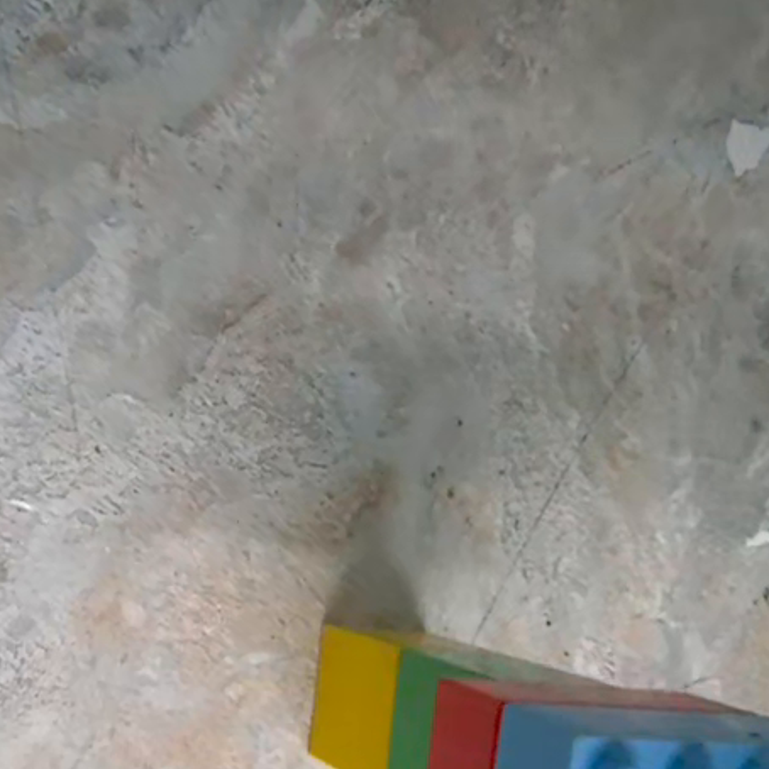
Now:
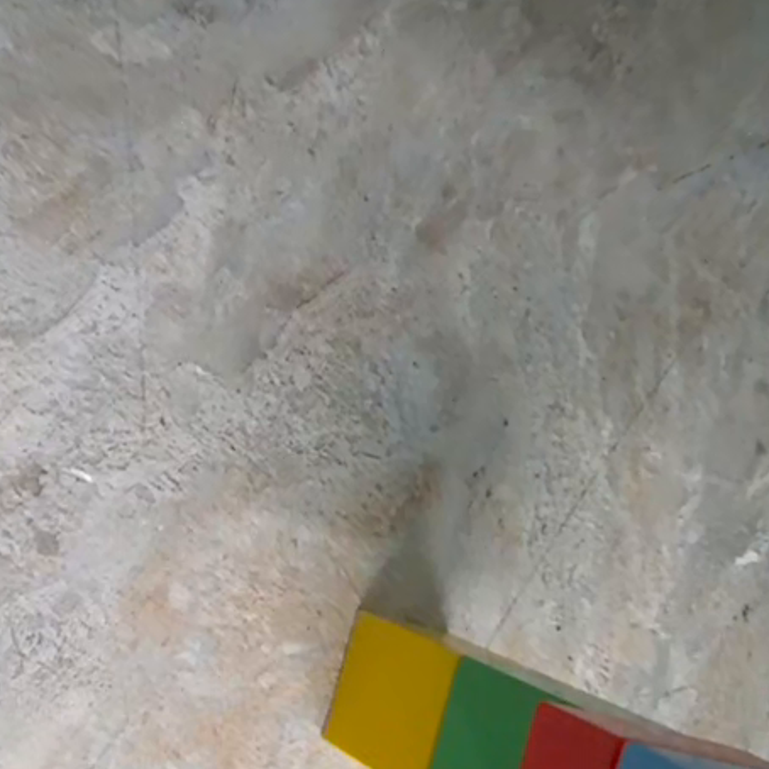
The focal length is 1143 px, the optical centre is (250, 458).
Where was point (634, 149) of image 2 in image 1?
[562, 146]
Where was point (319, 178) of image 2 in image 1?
[229, 210]
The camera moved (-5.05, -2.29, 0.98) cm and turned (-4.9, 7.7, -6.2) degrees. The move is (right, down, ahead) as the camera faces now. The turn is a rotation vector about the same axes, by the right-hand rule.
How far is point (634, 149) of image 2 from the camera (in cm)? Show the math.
Match in image 1: (562, 146)
Lens distortion: small, but non-square pixels can throw off triangulation
Depth by eye ≈ 31.2 cm
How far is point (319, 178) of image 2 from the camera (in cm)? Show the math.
Match in image 1: (229, 210)
Lens distortion: small, but non-square pixels can throw off triangulation
Depth by eye ≈ 26.3 cm
